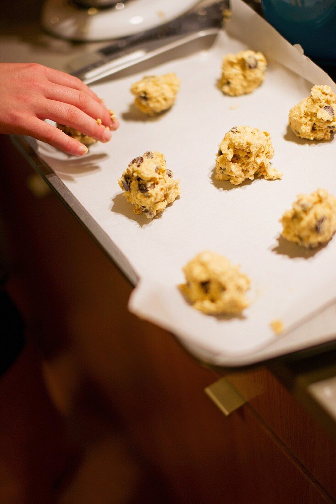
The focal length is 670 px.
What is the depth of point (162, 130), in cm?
69.5
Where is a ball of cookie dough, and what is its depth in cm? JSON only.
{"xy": [215, 285], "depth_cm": 50.1}
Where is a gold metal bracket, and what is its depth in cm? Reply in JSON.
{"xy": [225, 396], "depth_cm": 53.4}
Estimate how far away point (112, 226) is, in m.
0.592
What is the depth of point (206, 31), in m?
0.771
